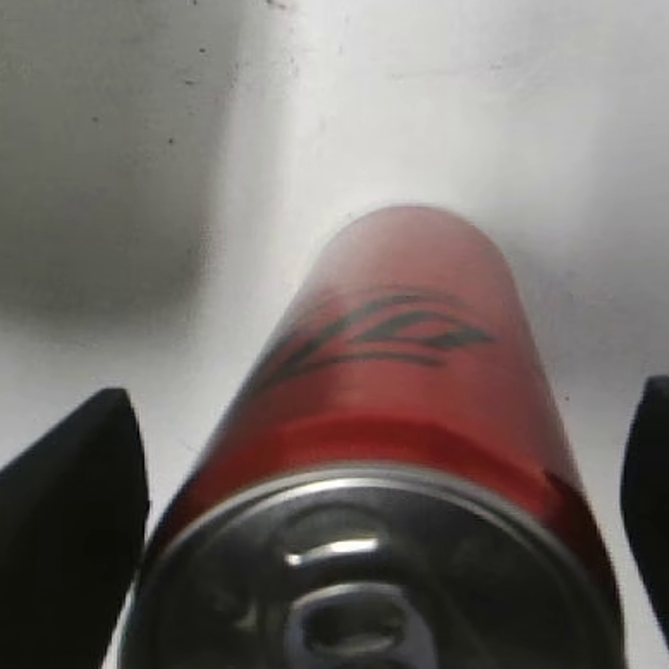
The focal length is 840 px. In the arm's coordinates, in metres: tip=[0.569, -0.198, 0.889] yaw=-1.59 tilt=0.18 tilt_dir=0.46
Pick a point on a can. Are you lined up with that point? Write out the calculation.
Can: pixel (392, 343)
Where the gripper would land: (387, 453)
Error right in the image ≈ 0.001 m
Error up in the image ≈ 0.018 m
Image right, in the arm's axes = (cos(yaw), sin(yaw)) = (cos(-1.59), sin(-1.59)) = (-0.019, -1.000)
Image up, in the arm's axes = (-sin(yaw), cos(yaw)) = (1.000, -0.019)
Move = error right × image right + error up × image up = 0.001 × (-0.019, -1.000) + 0.018 × (1.000, -0.019) = (0.018, -0.001) m
Target = tip + move = (0.569, -0.198) + (0.018, -0.001) = (0.587, -0.199) m
Distance to move = √(0.018² + (-0.001)²) = 0.018 m
Lined up (within 0.02 m)? 0.018 < 0.02, so yes
